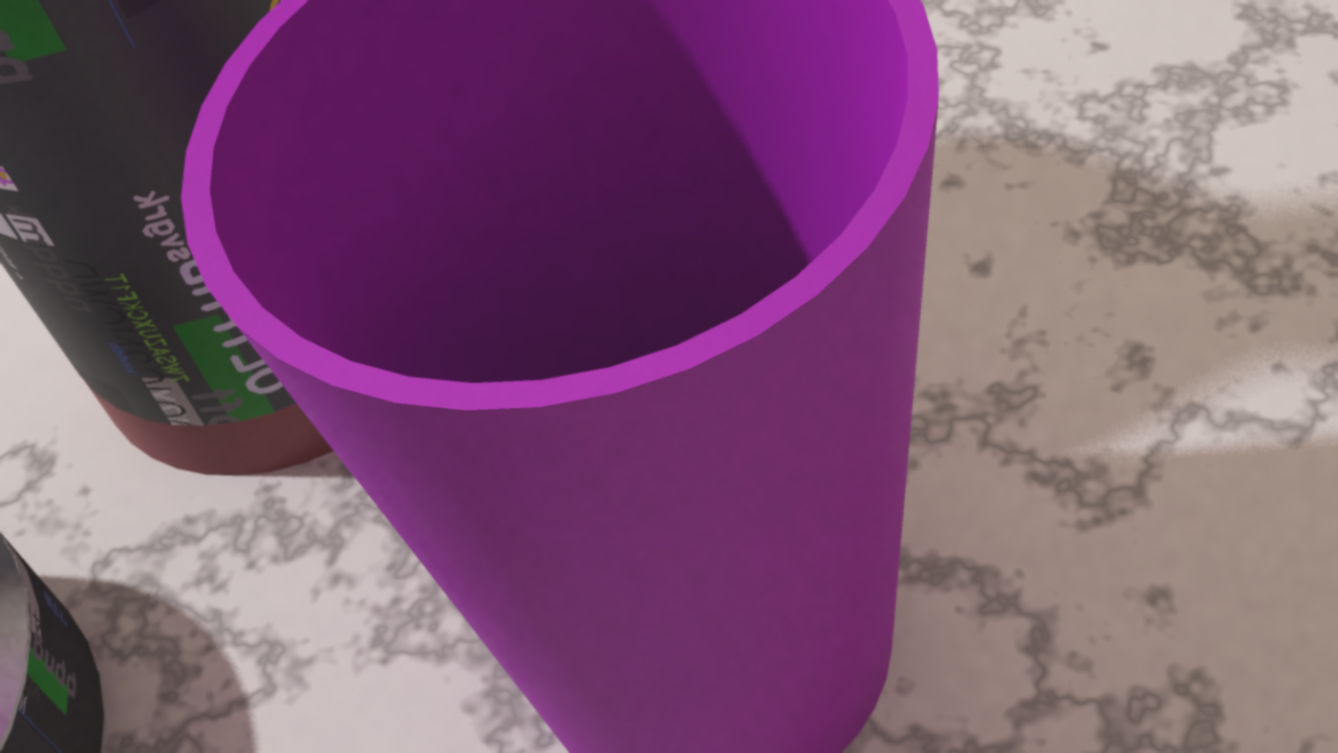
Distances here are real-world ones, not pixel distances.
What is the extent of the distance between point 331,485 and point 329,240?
98 mm

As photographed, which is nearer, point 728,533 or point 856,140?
point 728,533

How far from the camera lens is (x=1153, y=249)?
0.296m

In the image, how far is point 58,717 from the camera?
0.824 feet

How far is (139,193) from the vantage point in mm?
245

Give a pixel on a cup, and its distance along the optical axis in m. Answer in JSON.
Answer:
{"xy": [587, 247], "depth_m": 0.237}

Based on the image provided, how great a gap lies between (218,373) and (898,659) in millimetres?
116

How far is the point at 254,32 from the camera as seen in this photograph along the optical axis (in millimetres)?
191

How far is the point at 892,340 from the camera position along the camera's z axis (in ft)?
0.581

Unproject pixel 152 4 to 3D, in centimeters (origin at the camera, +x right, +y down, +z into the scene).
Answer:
(-6.8, -4.9, 22.6)

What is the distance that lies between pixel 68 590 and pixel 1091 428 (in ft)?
0.561

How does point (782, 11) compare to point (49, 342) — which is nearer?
point (782, 11)

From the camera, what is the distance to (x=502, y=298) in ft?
0.772

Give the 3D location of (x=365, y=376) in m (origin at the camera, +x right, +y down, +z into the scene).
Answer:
(-0.028, 0.000, 0.158)

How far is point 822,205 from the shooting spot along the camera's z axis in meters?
0.216

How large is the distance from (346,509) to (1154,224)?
147mm

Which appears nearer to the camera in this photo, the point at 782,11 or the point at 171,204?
the point at 782,11

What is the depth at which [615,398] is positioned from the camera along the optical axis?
0.152 m
